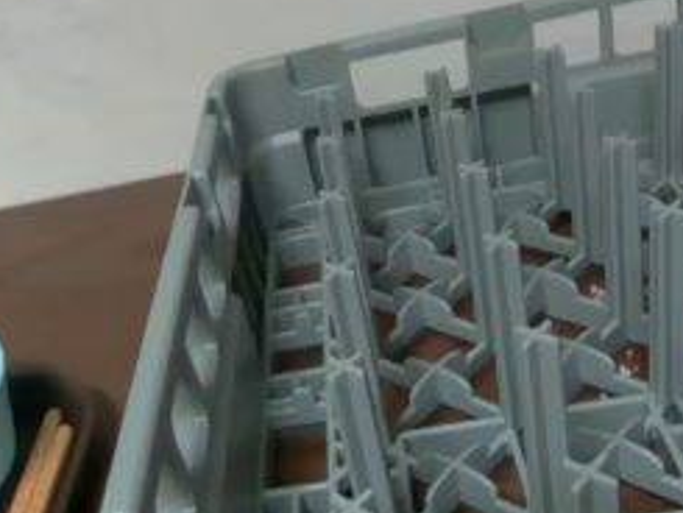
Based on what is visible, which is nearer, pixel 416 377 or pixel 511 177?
pixel 416 377

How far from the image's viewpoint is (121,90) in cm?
58.9

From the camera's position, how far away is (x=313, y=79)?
0.47 m

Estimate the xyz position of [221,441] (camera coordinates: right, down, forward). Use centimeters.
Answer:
(-3.9, 6.0, 29.0)

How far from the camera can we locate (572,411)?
333 millimetres

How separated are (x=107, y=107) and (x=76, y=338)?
192 mm

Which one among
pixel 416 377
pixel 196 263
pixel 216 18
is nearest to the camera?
pixel 196 263

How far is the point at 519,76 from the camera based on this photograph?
46.9 centimetres

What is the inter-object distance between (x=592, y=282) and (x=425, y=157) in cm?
11.4

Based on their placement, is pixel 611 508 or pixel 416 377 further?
pixel 416 377

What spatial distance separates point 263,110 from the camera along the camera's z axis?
1.555 feet

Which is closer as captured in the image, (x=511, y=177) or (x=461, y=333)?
(x=461, y=333)

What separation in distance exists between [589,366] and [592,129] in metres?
0.14

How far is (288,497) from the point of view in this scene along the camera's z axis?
318 millimetres

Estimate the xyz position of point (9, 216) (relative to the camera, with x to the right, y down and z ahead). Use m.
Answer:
(-0.233, -0.028, 0.620)

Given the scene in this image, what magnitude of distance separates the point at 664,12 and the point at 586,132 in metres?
0.09

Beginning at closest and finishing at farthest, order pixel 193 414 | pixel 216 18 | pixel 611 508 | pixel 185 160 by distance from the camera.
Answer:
pixel 611 508 → pixel 193 414 → pixel 216 18 → pixel 185 160

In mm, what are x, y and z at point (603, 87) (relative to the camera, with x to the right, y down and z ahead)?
(129, -84, 463)

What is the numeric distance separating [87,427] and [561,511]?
214mm

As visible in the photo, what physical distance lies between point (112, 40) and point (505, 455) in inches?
14.99

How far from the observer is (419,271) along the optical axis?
442mm

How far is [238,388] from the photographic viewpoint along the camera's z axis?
13.02 inches

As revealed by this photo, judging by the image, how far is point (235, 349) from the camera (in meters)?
0.34
